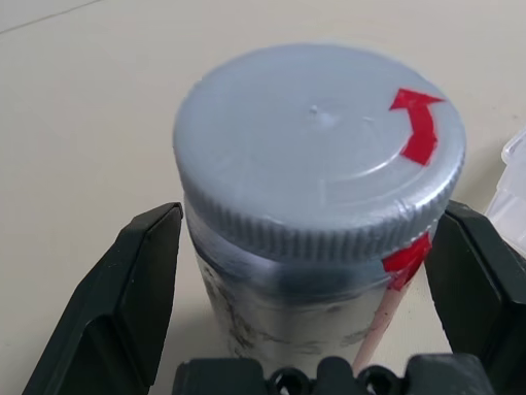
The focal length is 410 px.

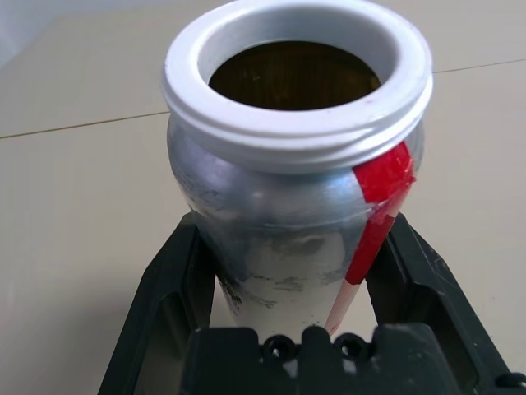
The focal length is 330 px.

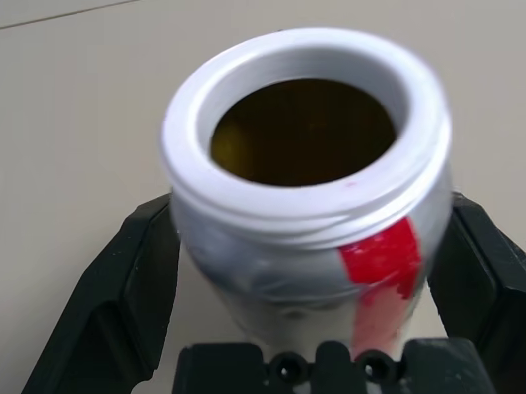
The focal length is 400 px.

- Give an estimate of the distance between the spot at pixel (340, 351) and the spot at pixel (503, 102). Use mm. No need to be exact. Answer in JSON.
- {"estimate_mm": 203}
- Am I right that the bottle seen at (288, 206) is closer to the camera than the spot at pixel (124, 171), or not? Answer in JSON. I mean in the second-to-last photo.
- {"estimate": true}
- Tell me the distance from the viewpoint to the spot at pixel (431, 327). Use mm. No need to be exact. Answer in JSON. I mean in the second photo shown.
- {"estimate_mm": 74}
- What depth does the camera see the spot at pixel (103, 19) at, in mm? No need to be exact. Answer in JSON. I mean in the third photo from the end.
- {"estimate_mm": 295}
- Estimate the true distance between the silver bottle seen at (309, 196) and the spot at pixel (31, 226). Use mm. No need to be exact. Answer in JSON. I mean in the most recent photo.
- {"estimate_mm": 197}
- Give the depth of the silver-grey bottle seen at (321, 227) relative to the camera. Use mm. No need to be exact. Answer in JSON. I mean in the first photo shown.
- {"estimate_mm": 54}
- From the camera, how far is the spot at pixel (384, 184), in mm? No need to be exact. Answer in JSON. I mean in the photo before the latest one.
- {"estimate_mm": 62}
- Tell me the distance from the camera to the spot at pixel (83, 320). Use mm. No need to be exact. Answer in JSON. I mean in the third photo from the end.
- {"estimate_mm": 73}
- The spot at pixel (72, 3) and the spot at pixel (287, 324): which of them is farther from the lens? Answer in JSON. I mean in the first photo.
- {"estimate": "spot at pixel (72, 3)"}
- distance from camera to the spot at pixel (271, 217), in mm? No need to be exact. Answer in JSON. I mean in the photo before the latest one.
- {"estimate_mm": 61}
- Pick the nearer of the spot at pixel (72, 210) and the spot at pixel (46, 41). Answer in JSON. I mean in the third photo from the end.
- {"estimate": "spot at pixel (72, 210)"}
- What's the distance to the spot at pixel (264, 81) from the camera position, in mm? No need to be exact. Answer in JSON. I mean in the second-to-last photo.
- {"estimate_mm": 86}
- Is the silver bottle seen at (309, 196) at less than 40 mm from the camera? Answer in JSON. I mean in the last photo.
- {"estimate": false}
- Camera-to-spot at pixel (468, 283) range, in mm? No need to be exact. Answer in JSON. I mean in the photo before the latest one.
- {"estimate_mm": 198}
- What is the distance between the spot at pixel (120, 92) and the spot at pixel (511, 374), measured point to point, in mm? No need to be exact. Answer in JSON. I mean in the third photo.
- {"estimate_mm": 250}
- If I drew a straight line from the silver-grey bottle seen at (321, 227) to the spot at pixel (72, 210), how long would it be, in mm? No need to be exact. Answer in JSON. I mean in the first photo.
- {"estimate_mm": 162}
